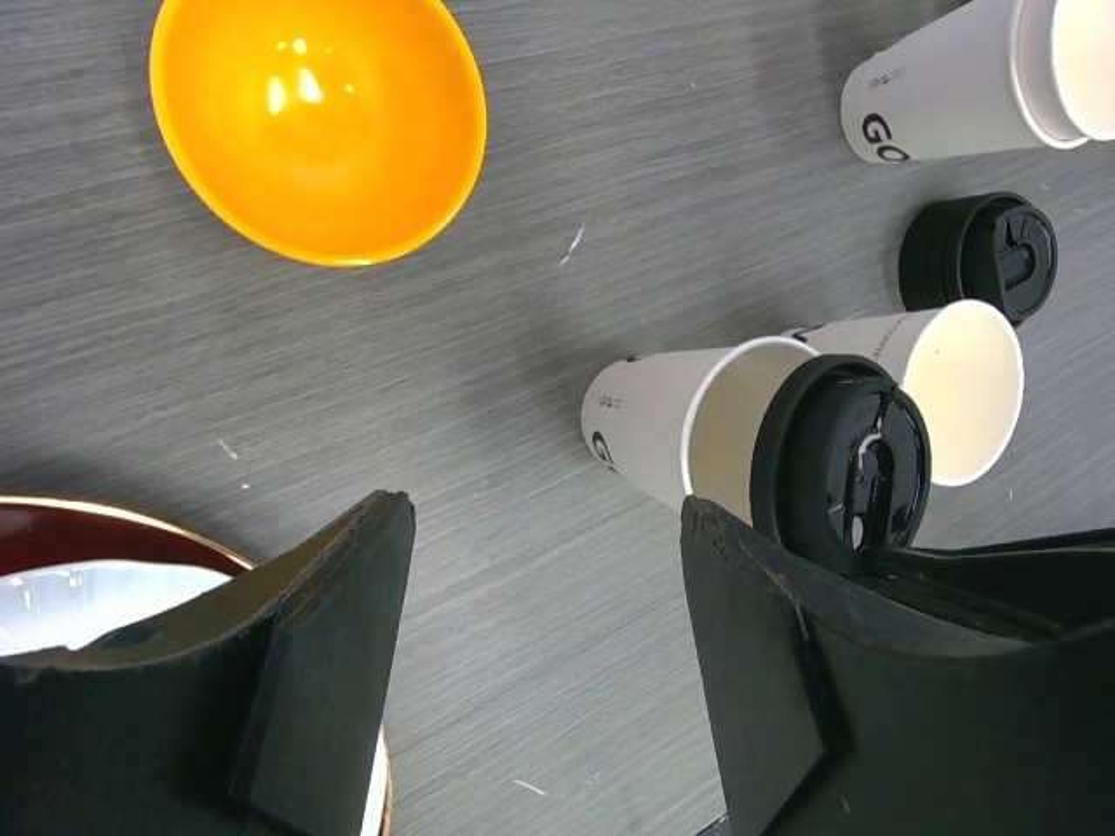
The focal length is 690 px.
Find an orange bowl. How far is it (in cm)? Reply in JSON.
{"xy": [317, 122], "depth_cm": 27.1}
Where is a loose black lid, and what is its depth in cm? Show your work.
Location: (978, 256)
Edge pixels: (902, 243), (1056, 265)
Span in pixels = √((1056 - 902)² + (265 - 243)²) = 156 px
Physical span ≈ 9.5 cm
Distance from the camera = focal length · physical span / span in pixels = 690 · 9.5 / 156 = 42.0 cm
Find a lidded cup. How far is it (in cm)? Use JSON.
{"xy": [654, 427], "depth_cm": 27.8}
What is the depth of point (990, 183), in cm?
47.4
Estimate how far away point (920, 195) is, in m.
0.446
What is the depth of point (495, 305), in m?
0.332
